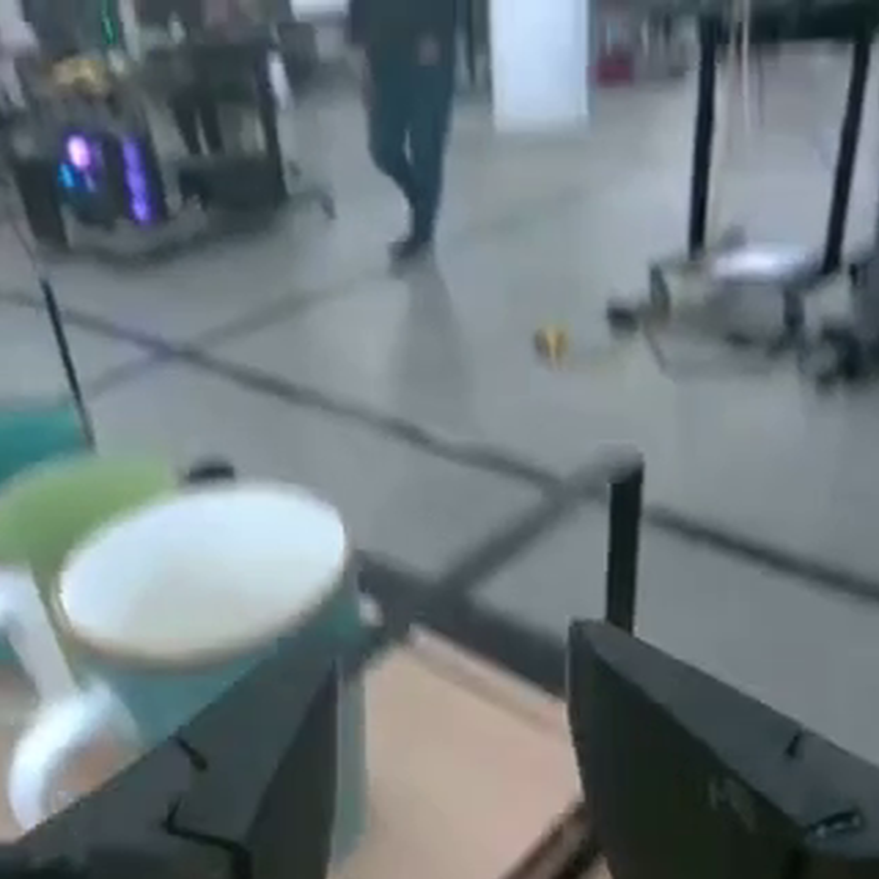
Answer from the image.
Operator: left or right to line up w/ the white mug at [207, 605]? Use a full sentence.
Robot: Compared with the jaws, the white mug at [207, 605] is off to the left.
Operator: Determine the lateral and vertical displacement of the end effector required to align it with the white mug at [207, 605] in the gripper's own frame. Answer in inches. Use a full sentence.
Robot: The alignment correction needed for the white mug at [207, 605] in the gripper's frame is 2.5 inches to the left and 2.9 inches down.
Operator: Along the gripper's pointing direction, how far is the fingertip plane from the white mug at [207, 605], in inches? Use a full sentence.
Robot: Moving straight along its axis, the tool tip reaches the level of the white mug at [207, 605] after 6.1 inches.
